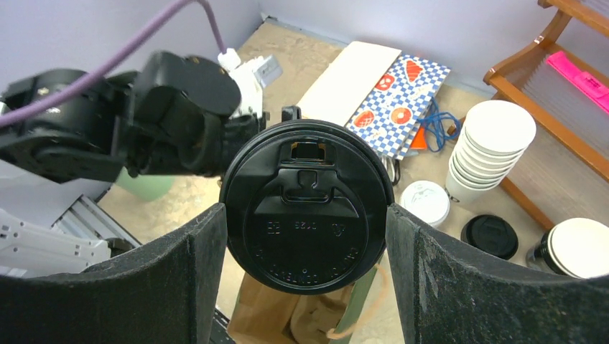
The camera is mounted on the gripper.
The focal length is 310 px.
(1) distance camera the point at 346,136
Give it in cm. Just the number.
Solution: 14.3
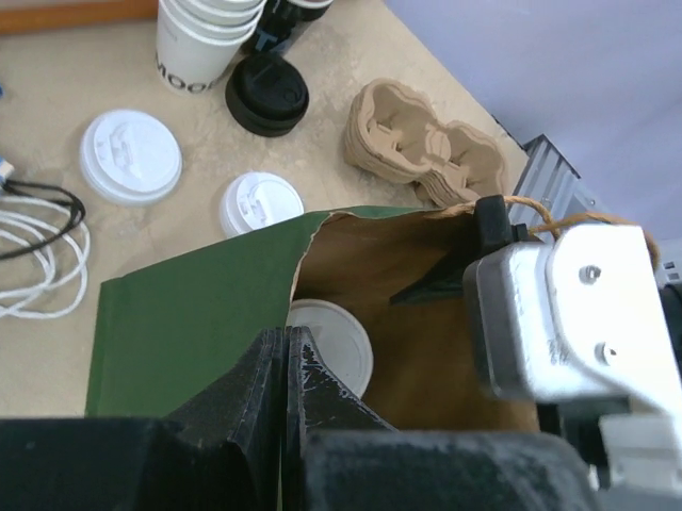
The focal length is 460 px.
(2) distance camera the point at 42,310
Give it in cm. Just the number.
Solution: 36.3
